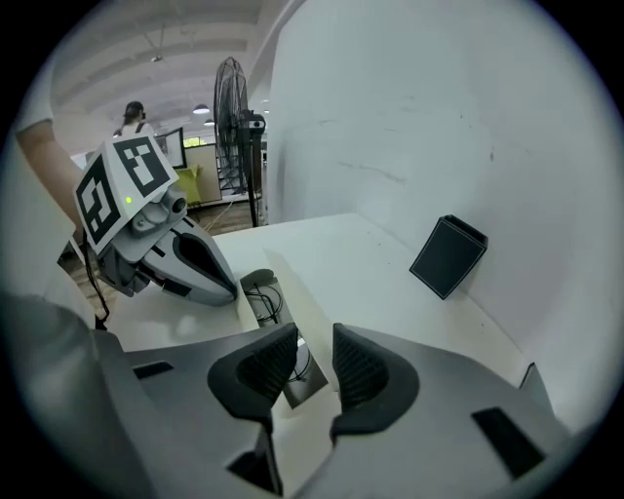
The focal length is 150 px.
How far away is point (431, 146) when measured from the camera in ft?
0.75

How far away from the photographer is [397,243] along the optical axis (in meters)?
0.35

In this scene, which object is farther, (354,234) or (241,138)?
(241,138)

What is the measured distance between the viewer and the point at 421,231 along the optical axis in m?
0.30

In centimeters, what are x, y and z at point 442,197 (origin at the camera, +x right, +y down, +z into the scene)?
(26.9, -11.2, 24.5)

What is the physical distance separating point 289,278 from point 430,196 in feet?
1.12

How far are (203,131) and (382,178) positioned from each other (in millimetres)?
5498

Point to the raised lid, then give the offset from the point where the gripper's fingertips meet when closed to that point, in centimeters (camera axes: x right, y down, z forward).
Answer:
(292, 292), offset (-2.5, 1.0, 10.5)

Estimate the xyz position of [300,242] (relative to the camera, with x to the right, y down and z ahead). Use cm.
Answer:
(-3.0, -1.7, 31.3)

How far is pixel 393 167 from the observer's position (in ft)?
1.07

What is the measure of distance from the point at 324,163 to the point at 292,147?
0.41m

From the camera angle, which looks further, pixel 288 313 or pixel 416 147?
pixel 416 147

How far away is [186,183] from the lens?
1463 millimetres

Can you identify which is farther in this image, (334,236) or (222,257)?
(334,236)

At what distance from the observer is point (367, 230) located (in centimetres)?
38.2

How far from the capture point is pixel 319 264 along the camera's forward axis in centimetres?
26.5

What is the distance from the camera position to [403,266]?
0.28m

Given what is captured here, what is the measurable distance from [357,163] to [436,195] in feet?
0.87

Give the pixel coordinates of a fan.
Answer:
[231,107]
